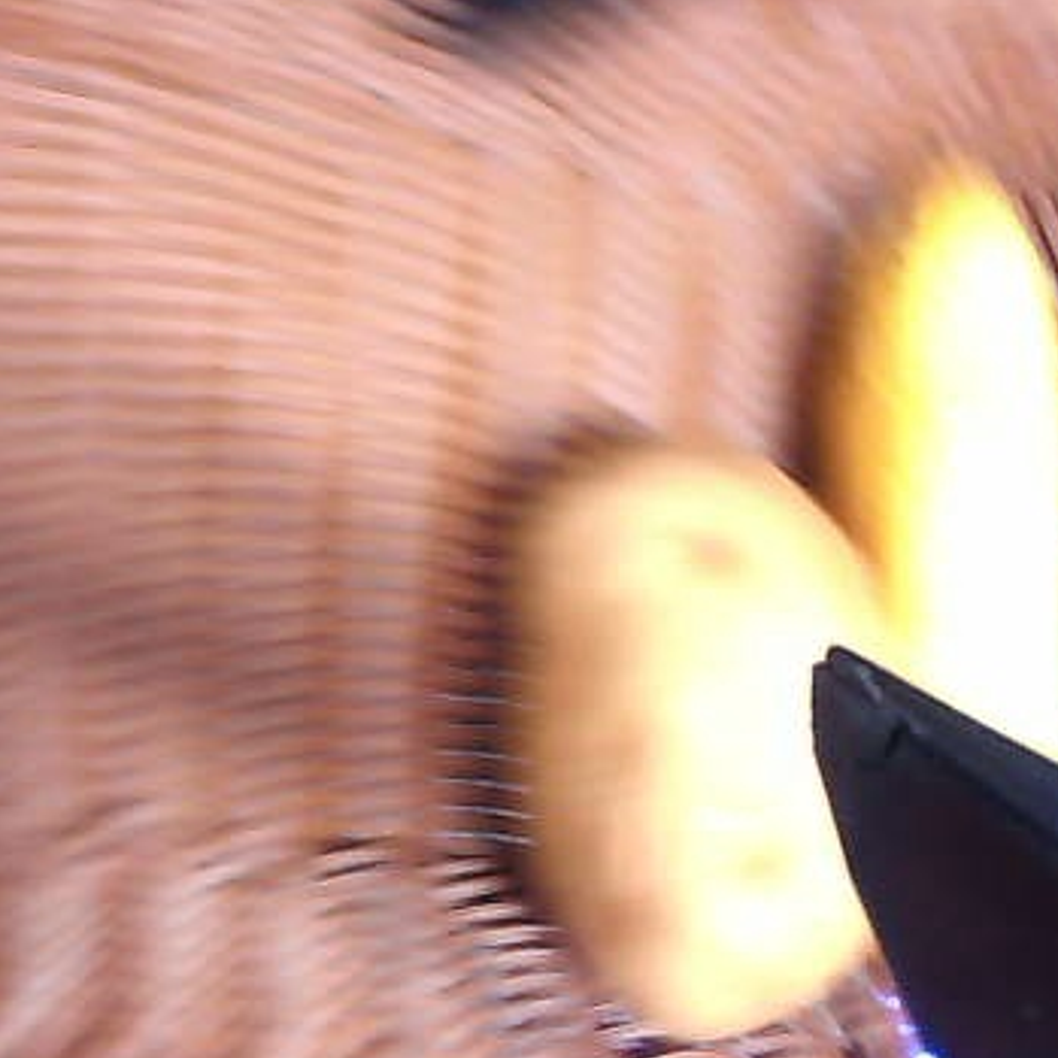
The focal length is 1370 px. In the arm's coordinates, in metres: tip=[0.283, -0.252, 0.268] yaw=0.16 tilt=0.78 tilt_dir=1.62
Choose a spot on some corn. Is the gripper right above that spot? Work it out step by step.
Corn: at (959, 450)
Going straight down, the gripper lands at: (332, 834)
Error right in the image: about 0.101 m
Error up in the image: about 0.059 m
Image right, in the arm's axes = (cos(yaw), sin(yaw)) = (cos(0.16), sin(0.16)) = (0.987, 0.159)
Image up, in the arm's axes = (-sin(yaw), cos(yaw)) = (-0.159, 0.987)
Move = error right * image right + error up * image up = 0.101 * (0.987, 0.159) + 0.059 * (-0.159, 0.987) = (0.090, 0.074) m
New position = tip + move = (0.283, -0.252) + (0.090, 0.074) = (0.373, -0.178) m
Length of the move = sqrt(0.090^2 + 0.074^2) = 0.117 m
Lined up (within 0.02 m)? 0.117 >= 0.02, so no
